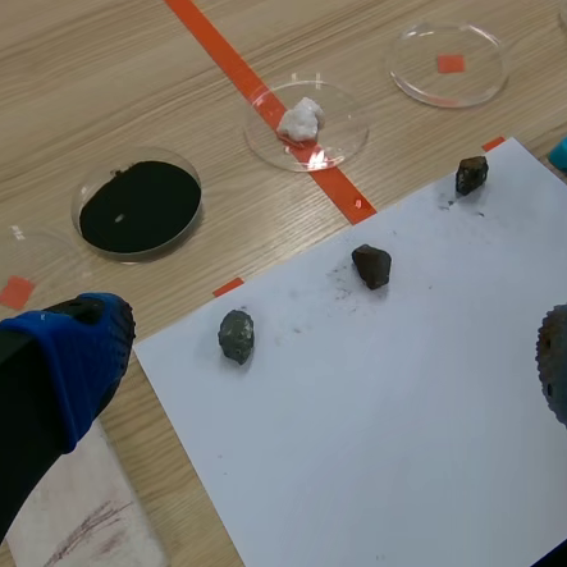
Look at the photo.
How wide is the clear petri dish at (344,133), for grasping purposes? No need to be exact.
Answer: Approx. 9cm
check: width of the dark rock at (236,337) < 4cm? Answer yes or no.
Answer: Yes
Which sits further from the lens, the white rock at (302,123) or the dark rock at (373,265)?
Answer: The white rock
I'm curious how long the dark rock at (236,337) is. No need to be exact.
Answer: Approx. 3cm
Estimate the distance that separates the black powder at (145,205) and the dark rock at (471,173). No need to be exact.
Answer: Approx. 22cm
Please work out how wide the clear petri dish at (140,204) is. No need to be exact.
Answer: Approx. 9cm
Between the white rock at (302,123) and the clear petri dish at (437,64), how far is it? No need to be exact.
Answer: Approx. 13cm
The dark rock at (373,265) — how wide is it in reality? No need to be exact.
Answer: Approx. 2cm
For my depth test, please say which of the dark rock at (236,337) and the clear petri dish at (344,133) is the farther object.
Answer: The clear petri dish
